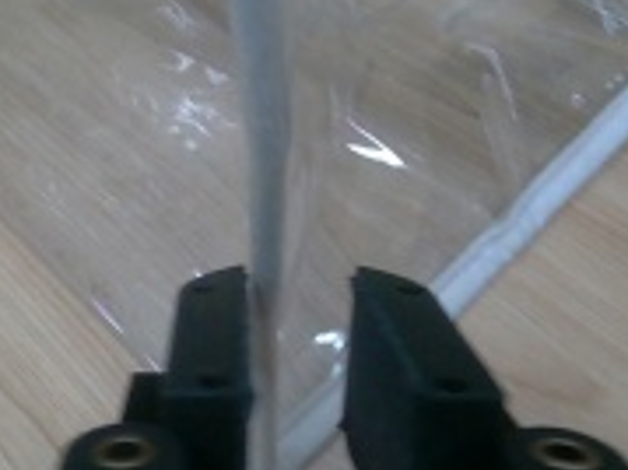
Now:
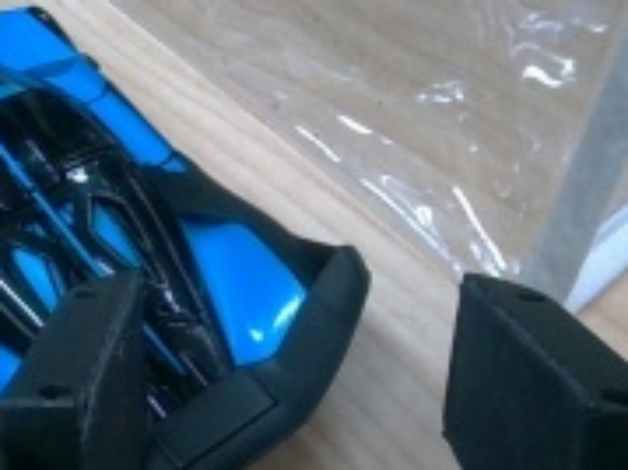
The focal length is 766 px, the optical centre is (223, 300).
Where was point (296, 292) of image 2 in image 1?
out of view
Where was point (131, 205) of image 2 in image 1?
out of view
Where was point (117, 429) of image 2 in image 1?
on the gripper
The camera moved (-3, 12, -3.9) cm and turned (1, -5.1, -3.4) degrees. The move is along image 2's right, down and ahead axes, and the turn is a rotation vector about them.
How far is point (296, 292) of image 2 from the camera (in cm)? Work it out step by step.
Match in image 1: out of view, so can't triangulate
Depth ≈ 11.0 cm
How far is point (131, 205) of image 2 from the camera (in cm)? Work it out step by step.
Match in image 1: out of view, so can't triangulate
Depth ≈ 13.3 cm
